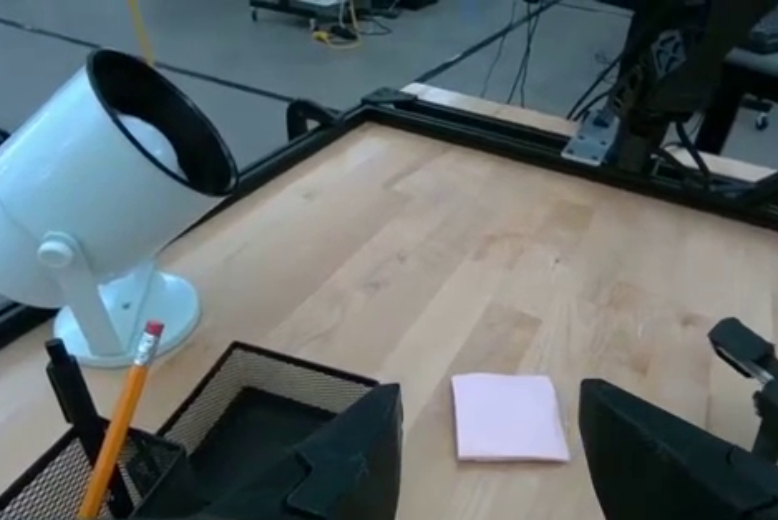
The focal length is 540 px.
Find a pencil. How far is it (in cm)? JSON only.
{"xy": [151, 338], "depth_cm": 22.7}
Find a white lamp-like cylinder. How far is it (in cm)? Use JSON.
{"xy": [113, 168], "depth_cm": 29.6}
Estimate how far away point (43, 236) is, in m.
0.313
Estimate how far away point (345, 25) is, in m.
4.120
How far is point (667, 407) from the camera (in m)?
0.401
